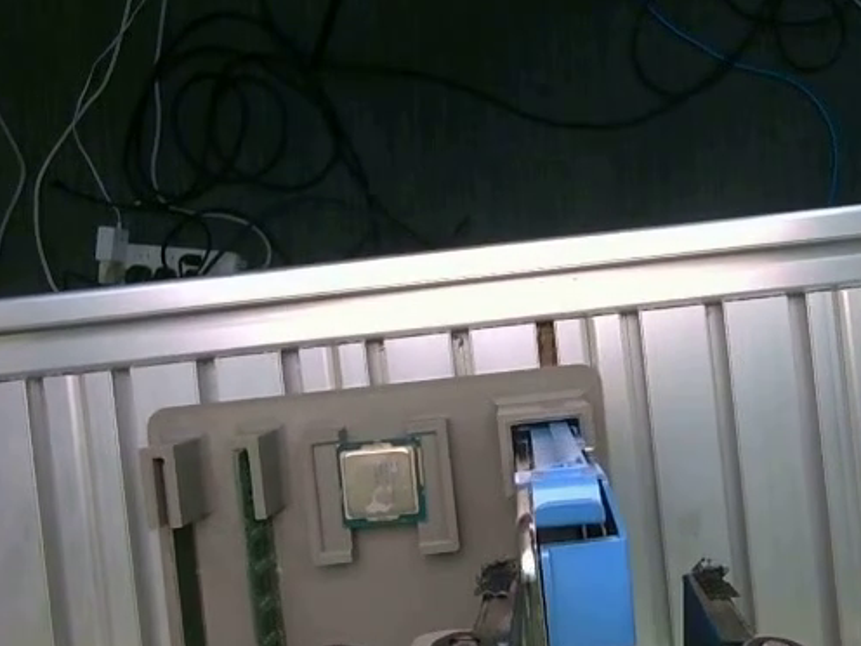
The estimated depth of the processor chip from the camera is 29.8 cm.
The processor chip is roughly 3.4 cm across.
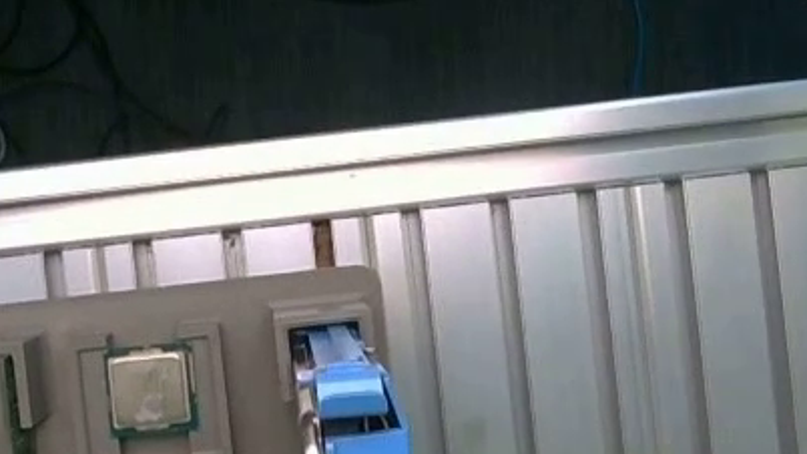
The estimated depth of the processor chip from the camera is 33.0 cm.
